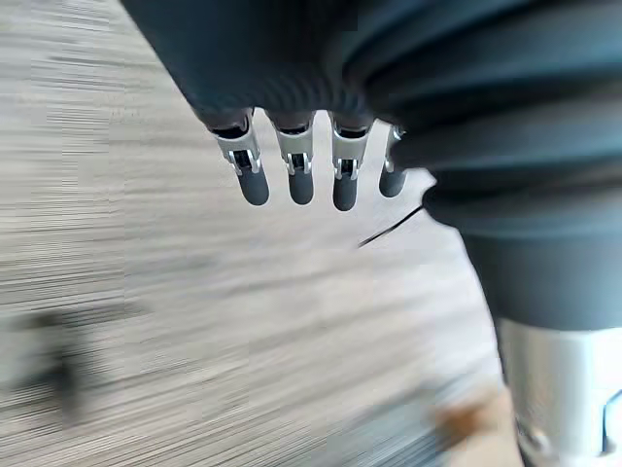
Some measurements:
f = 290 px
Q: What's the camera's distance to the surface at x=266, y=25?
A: approx. 6.6 cm
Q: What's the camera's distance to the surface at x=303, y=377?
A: approx. 62.1 cm
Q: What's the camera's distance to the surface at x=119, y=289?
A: approx. 49.3 cm
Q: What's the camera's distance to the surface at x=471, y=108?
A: approx. 6.7 cm
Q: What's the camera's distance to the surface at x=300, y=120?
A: approx. 13.0 cm
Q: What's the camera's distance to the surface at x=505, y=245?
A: approx. 7.9 cm
